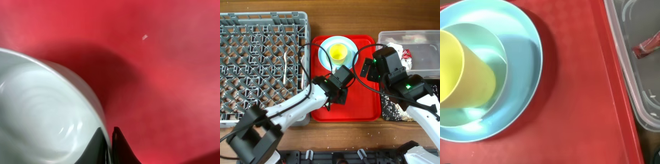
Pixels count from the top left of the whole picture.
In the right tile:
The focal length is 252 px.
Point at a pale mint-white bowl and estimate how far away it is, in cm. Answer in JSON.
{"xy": [491, 44], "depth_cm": 30.6}
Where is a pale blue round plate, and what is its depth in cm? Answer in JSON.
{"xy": [525, 55], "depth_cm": 30.8}
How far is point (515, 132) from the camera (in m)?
0.293
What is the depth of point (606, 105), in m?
0.281
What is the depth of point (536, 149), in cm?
28.4
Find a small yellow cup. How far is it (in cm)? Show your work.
Location: (441, 70)
Opposite edges: (443, 30), (443, 108)
Size in the image = 108 − 30 = 78 px
Actual size ≈ 7.1 cm
Distance = focal length × actual size / size in the image = 252 × 7.1 / 78 = 22.9 cm
